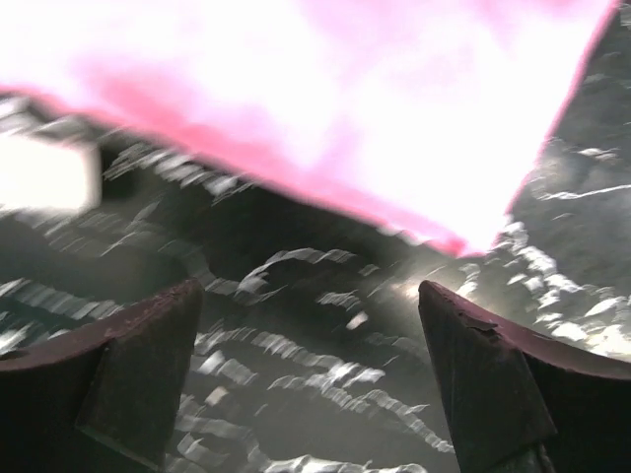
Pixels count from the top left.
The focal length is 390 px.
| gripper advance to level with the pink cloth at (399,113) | 7.4 cm |
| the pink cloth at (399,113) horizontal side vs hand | Right |
